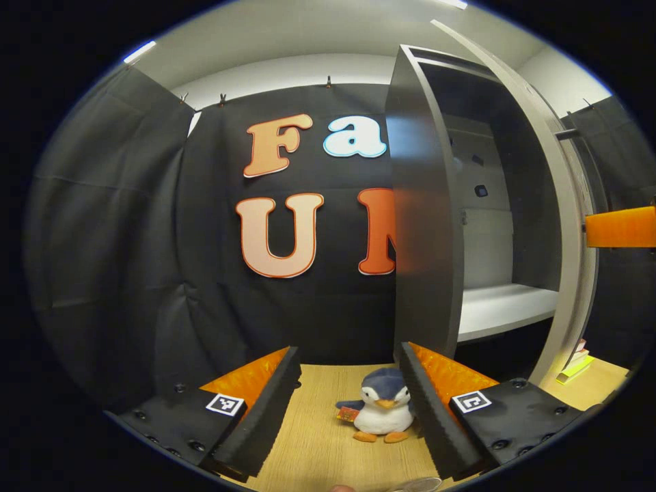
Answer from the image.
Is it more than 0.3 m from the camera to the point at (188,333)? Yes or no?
yes
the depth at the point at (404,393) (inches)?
11.1
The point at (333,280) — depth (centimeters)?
69.2
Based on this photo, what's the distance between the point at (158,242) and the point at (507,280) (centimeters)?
120.9
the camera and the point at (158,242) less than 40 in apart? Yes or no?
yes
